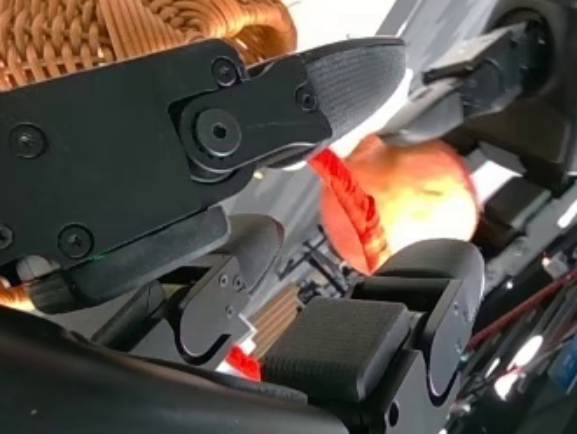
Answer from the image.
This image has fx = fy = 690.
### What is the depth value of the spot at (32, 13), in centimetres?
Close to 24.1 centimetres.

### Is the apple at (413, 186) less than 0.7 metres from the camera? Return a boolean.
True

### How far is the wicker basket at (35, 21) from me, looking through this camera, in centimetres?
Roughly 23.8 centimetres.

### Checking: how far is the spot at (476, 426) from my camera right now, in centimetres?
Roughly 452.3 centimetres.

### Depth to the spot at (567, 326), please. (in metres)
Its depth is about 4.643 metres.

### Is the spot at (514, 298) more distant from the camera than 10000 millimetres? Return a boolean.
False

